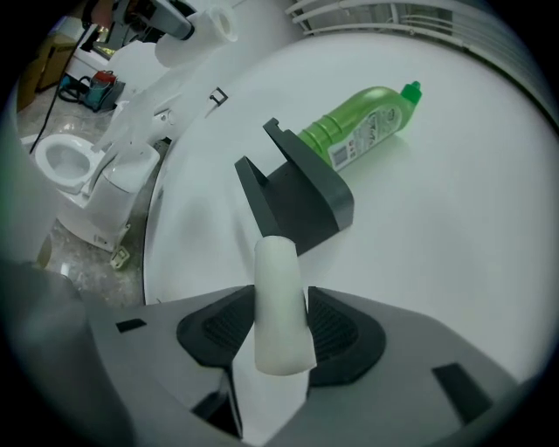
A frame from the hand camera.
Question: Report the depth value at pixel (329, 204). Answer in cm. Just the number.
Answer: 10.3

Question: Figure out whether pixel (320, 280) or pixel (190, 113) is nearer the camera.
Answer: pixel (320, 280)

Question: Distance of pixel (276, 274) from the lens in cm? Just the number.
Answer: 10.4

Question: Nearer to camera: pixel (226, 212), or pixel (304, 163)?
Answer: pixel (304, 163)

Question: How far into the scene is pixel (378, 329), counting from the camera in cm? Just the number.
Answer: 4.2

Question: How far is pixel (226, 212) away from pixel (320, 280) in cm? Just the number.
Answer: 23.9

